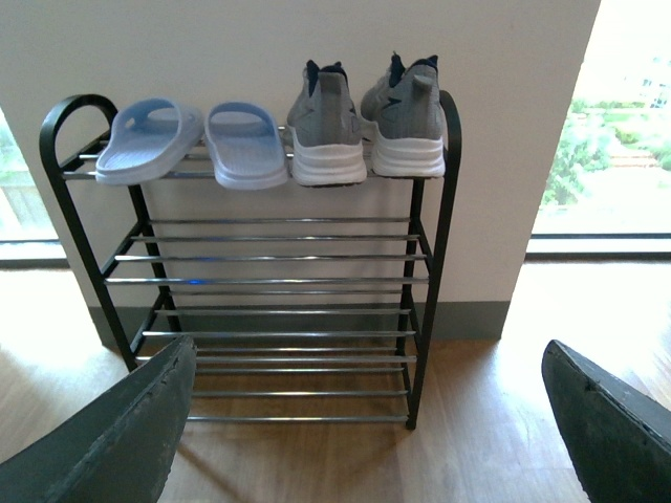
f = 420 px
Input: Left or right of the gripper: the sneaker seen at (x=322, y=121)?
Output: Left
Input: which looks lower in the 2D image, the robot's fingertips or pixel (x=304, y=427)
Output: Pixel (x=304, y=427)
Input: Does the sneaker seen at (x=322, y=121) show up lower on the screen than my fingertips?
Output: No
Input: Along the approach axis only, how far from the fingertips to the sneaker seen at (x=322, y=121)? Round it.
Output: About 16 inches
